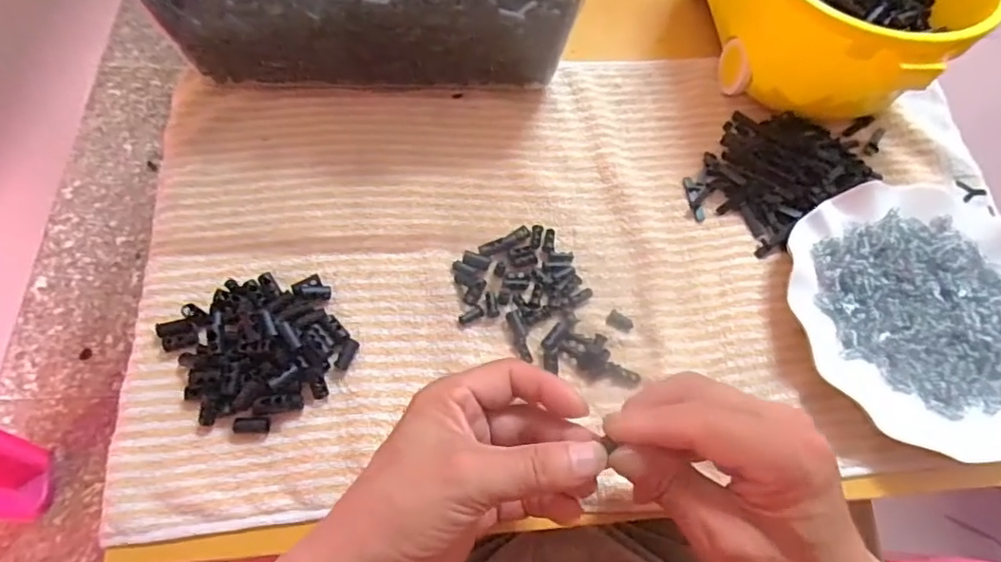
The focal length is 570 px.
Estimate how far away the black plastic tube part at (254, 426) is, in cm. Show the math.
Edge pixels: (232, 425), (270, 425)
Actual size ≈ 2.2 cm
Apparent size = 270 − 232 = 38 px
Distance = focal length × actual size ÷ apparent size = 570 × 2.2 ÷ 38 = 33.0 cm
